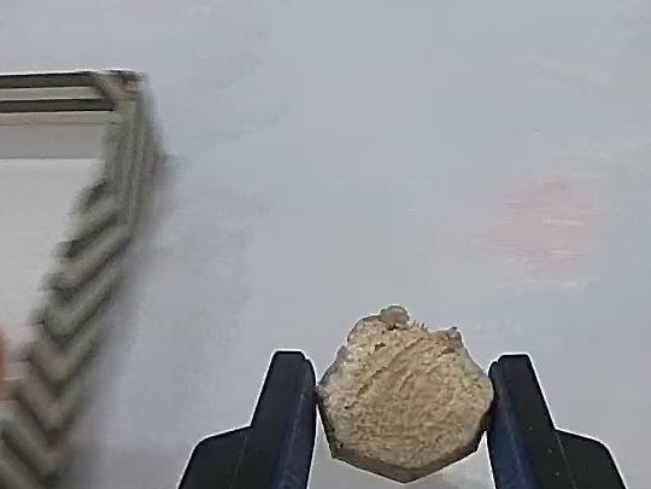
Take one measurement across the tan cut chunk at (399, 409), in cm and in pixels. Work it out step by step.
Actual size: about 2.5 cm
Opposite edges: (374, 472), (433, 329)
Size in the image = sqrt((433 - 374)^2 + (472 - 329)^2) = 155 px
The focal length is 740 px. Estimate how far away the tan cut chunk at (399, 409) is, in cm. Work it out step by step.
Depth = focal length * actual size / size in the image = 740 * 2.5 / 155 = 11.9 cm
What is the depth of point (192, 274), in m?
0.213
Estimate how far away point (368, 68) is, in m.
0.283
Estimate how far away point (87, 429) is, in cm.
17.7
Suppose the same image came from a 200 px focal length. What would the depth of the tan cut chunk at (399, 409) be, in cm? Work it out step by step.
Depth = focal length * actual size / size in the image = 200 * 2.5 / 155 = 3.2 cm
